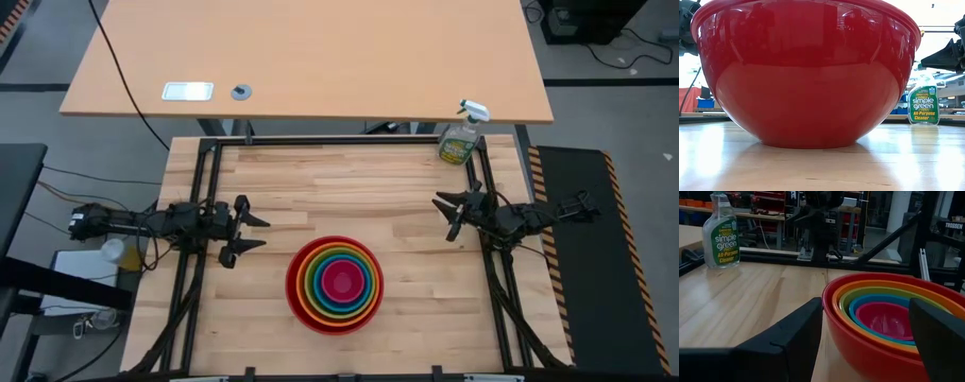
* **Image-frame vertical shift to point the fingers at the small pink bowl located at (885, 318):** down
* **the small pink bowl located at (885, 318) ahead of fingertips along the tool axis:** 22.4 cm
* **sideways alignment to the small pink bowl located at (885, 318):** right by 5.0 cm
